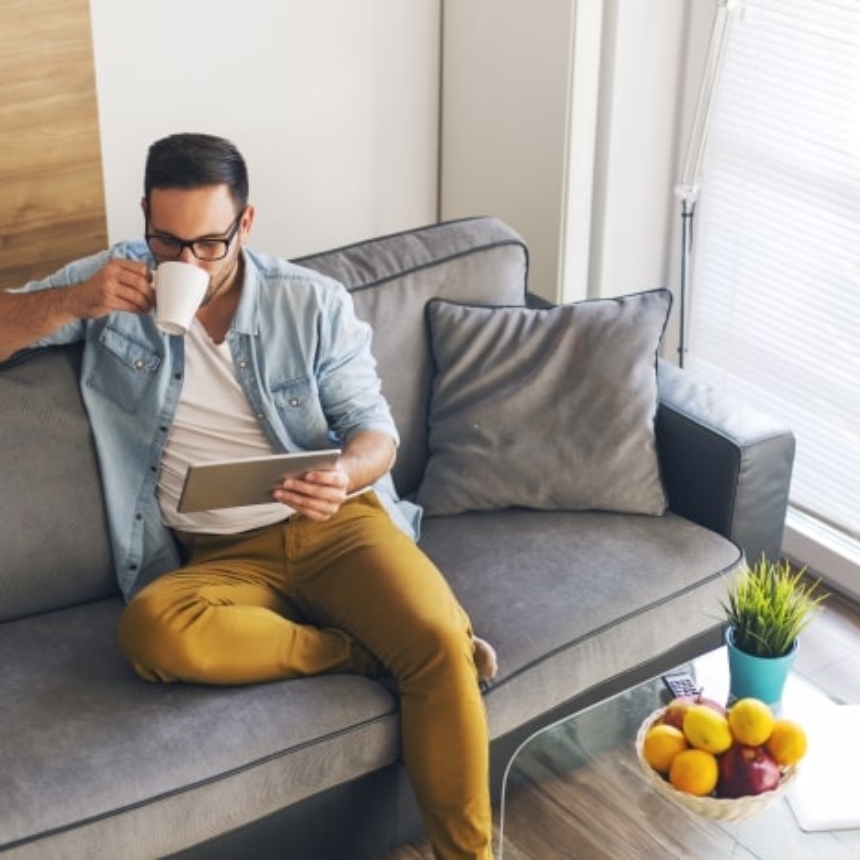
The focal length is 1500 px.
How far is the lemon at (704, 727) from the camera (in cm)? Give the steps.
Edges: (681, 729), (730, 729)
Actual size ≈ 6.6 cm
Size in the image = 730 - 681 = 49 px
Depth = focal length · actual size / size in the image = 1500 · 6.6 / 49 = 202.0 cm
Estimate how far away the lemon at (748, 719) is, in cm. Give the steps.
Edges: (728, 722), (775, 722)
Actual size ≈ 6.5 cm
Size in the image = 775 - 728 = 47 px
Depth = focal length · actual size / size in the image = 1500 · 6.5 / 47 = 207.4 cm
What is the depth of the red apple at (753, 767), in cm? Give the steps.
Edges: (718, 773), (782, 774)
Actual size ≈ 8.7 cm
Size in the image = √((782 - 718)² + (774 - 773)²) = 64 px
Depth = focal length · actual size / size in the image = 1500 · 8.7 / 64 = 203.9 cm
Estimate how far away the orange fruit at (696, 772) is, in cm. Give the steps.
Edges: (668, 772), (718, 772)
Actual size ≈ 6.8 cm
Size in the image = 718 - 668 = 50 px
Depth = focal length · actual size / size in the image = 1500 · 6.8 / 50 = 204.0 cm
